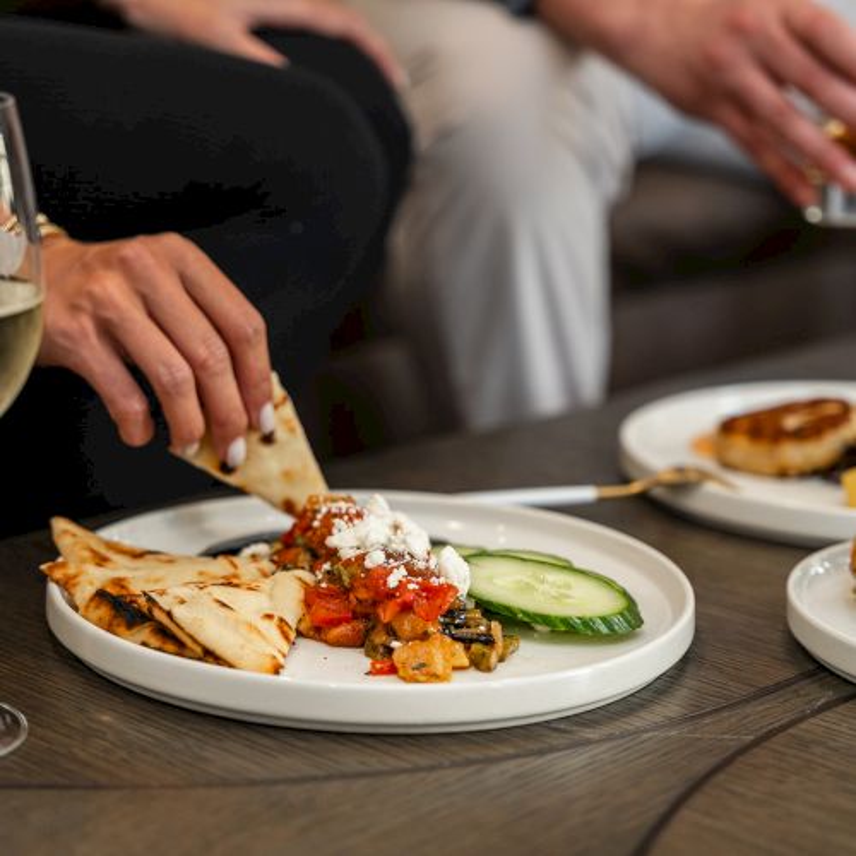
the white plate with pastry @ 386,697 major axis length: 8.6 inches
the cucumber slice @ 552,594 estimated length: 2.5 inches
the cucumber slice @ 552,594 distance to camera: 35.3 inches
